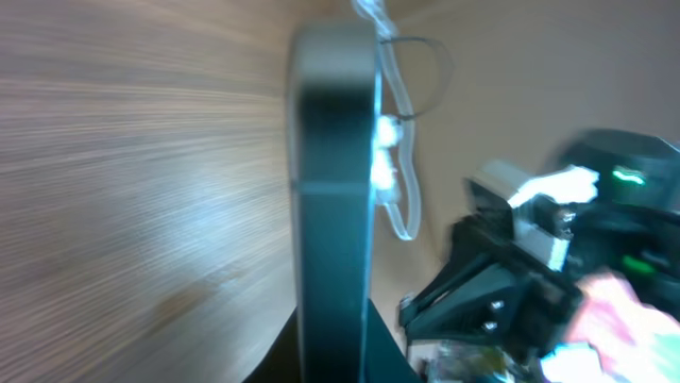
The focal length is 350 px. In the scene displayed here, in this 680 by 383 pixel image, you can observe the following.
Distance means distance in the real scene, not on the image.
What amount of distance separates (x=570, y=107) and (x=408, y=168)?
40.4 cm

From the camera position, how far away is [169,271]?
0.733 feet

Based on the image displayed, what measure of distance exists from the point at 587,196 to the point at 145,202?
304 mm

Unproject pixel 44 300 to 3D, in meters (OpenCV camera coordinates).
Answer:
(-0.142, 0.052, 0.163)

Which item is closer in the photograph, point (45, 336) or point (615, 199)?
point (45, 336)

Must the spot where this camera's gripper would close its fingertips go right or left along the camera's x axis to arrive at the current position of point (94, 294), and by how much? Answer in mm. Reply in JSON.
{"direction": "left", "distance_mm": 131}

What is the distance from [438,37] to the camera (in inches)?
34.39

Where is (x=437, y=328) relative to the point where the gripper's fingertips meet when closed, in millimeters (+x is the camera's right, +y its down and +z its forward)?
(65, 56, 133)

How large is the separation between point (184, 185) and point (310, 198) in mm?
226

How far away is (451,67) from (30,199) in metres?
0.90

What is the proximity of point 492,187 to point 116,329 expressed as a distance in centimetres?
23.7

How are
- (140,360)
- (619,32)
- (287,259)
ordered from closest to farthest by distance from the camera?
1. (140,360)
2. (287,259)
3. (619,32)

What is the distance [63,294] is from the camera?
6.69 inches

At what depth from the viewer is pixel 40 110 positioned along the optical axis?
0.18m

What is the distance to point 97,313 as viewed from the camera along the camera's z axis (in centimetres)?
18.1

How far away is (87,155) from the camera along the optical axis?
192 millimetres

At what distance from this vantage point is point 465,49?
0.86 m

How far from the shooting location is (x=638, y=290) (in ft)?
0.85

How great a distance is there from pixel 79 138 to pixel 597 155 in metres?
0.33

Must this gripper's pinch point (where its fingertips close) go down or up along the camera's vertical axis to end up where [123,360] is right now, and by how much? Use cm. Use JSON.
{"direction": "down", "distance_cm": 5.9}

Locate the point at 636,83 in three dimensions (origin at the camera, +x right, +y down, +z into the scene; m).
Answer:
(0.640, -0.235, 0.736)

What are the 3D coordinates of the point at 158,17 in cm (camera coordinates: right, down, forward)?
(-13.4, -12.9, 25.2)

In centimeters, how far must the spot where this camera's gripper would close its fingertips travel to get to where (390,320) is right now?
48.4

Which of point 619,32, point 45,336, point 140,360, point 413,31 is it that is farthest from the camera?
point 413,31

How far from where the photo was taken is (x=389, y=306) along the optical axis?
0.55 meters

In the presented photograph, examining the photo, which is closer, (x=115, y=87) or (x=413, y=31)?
(x=115, y=87)

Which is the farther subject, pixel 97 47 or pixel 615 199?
pixel 615 199
